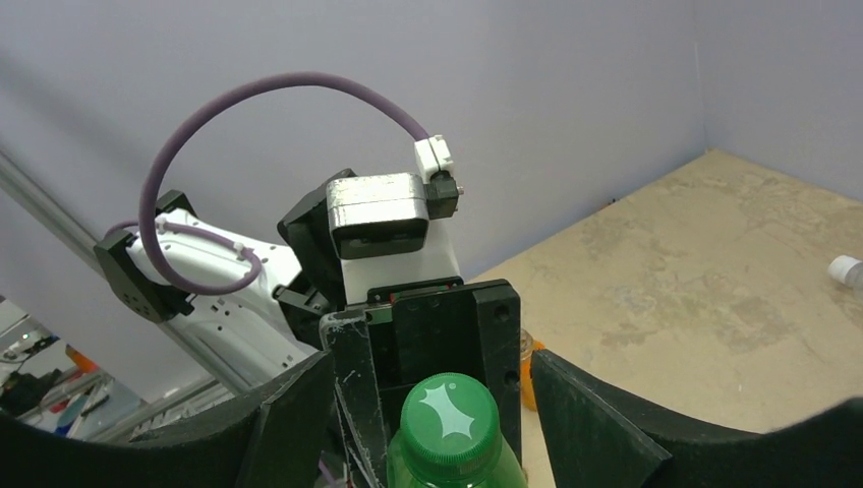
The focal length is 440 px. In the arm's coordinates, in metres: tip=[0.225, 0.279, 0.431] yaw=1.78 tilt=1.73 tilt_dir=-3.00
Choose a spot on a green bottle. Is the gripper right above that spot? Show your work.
Green bottle: at (451, 452)
Going straight down, the gripper lands: below the picture
Error right in the picture: about 0.003 m
Error up in the picture: about -0.030 m (measured parallel to the ground, though from here the point appears above the landing spot)
Picture right, in the arm's axes = (cos(yaw), sin(yaw)) = (cos(1.78), sin(1.78)) = (-0.208, 0.978)
Picture up, in the arm's axes = (-sin(yaw), cos(yaw)) = (-0.978, -0.208)
Move = error right * picture right + error up * picture up = 0.003 * (-0.208, 0.978) + (-0.030) * (-0.978, -0.208) = (0.029, 0.009) m
New position = tip + move = (0.225, 0.279) + (0.029, 0.009) = (0.254, 0.288) m
Length of the move = sqrt(0.029^2 + 0.009^2) = 0.030 m
Lined up (within 0.02 m)? 0.030 >= 0.02, so no
